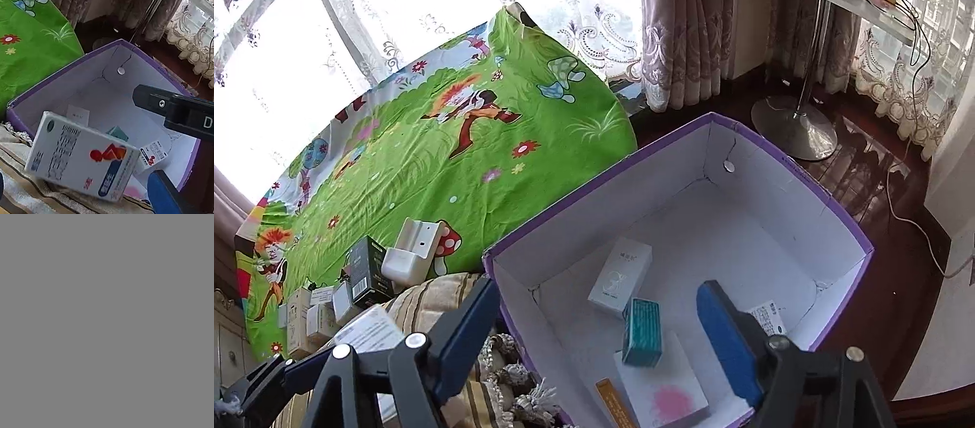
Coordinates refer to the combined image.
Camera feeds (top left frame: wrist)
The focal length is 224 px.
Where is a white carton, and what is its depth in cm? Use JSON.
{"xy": [82, 155], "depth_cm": 14.0}
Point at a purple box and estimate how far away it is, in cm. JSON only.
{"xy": [42, 86], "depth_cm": 31.1}
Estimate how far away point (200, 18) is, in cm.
133.2
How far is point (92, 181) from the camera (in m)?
0.142
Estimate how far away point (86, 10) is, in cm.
134.9
